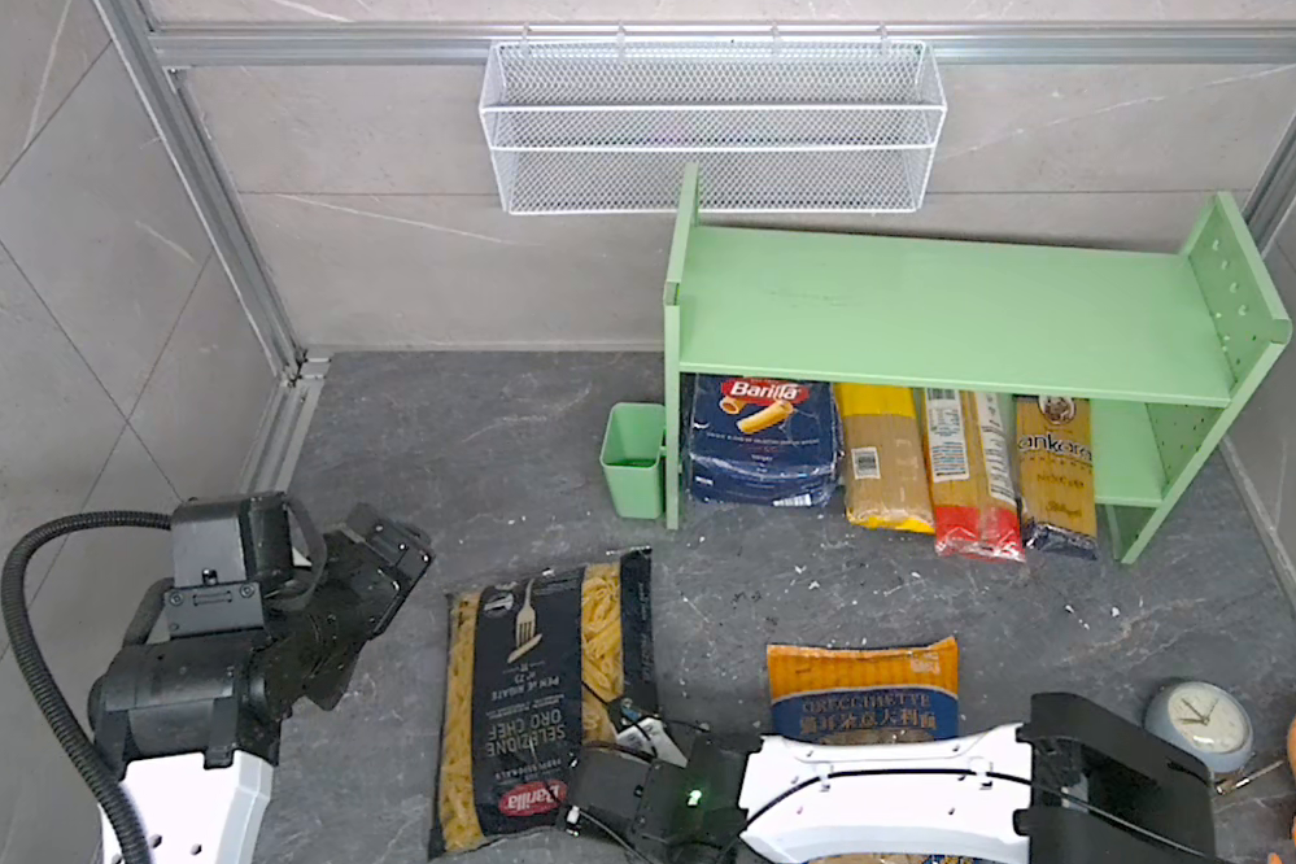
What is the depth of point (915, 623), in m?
0.983
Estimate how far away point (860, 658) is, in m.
0.932
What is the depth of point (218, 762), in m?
0.443
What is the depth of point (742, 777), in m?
0.583
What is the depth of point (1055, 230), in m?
1.117
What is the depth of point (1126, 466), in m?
0.949
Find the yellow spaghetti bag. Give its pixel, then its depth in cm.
(882, 427), 95.5 cm
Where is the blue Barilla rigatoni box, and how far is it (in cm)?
(768, 440), 90.0 cm
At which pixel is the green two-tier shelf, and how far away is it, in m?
(1122, 328), 0.921 m
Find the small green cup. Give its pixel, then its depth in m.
(632, 450), 1.090 m
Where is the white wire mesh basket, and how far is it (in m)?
(779, 136), 0.900 m
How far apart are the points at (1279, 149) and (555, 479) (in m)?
0.885
